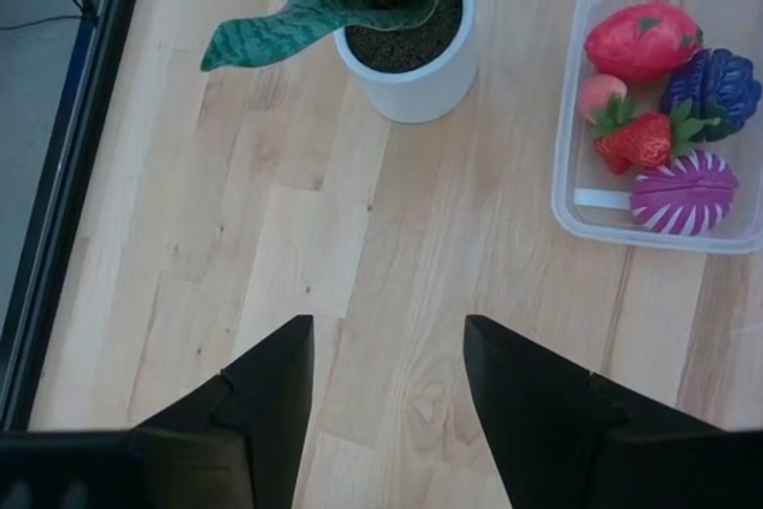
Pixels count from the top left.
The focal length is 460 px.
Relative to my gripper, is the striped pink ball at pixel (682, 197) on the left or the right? right
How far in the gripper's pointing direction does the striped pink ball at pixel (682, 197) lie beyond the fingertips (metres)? 0.18
